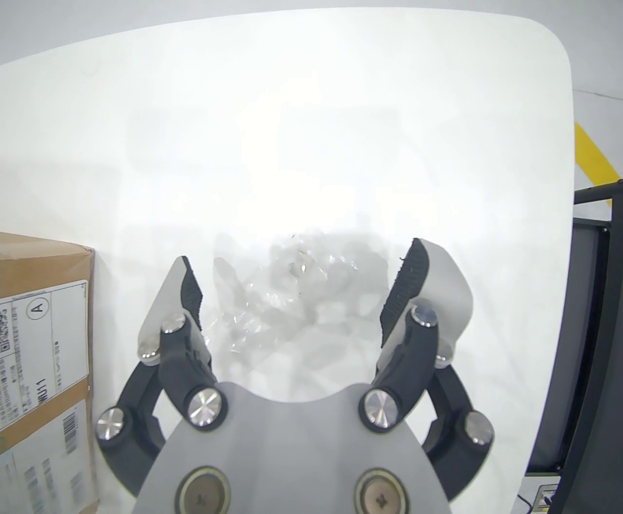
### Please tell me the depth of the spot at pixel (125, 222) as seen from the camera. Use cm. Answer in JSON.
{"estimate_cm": 15.4}

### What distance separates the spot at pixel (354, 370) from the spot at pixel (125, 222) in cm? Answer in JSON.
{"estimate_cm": 17.8}

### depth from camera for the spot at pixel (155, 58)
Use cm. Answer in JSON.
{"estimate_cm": 14.6}

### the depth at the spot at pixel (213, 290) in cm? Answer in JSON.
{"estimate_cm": 14.8}

